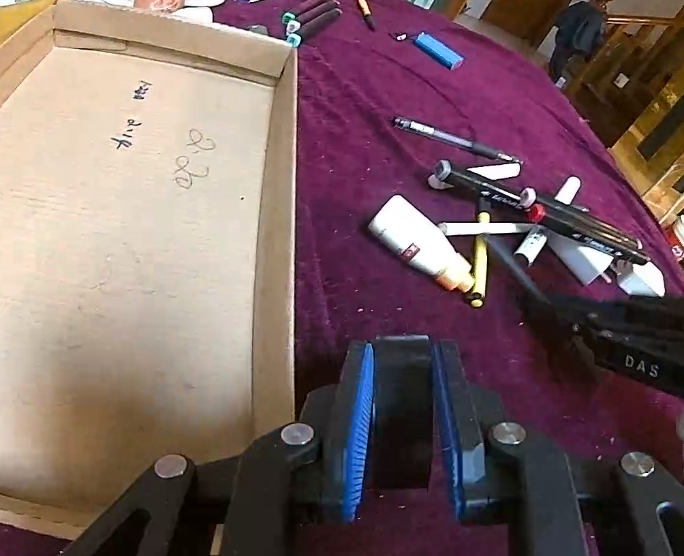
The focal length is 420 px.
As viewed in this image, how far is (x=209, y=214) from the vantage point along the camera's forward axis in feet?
0.695

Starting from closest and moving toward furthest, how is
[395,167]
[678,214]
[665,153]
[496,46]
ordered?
[395,167], [496,46], [665,153], [678,214]

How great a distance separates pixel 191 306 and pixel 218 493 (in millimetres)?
124

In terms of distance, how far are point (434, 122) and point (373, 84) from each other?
73 mm

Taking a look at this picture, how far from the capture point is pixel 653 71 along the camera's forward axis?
2.629 m

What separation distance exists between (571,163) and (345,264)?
406 mm

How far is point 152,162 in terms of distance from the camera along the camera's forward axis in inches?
8.54

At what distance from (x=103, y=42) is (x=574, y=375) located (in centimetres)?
42.1

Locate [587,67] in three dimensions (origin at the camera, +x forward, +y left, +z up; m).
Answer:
(2.690, -1.983, 1.721)

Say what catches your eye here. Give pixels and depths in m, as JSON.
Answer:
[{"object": "black tape roll", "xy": [401, 413], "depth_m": 0.108}, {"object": "cardboard tray", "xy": [287, 191], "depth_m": 0.196}]

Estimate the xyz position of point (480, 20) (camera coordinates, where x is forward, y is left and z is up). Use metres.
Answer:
(4.039, -1.549, 3.012)

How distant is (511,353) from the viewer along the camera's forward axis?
24.1cm

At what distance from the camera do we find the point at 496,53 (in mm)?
662

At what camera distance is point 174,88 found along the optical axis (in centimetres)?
25.7

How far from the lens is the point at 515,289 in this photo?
0.278 meters

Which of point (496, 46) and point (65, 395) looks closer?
point (65, 395)

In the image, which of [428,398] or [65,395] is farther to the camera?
[65,395]

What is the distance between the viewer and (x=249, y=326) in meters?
0.187
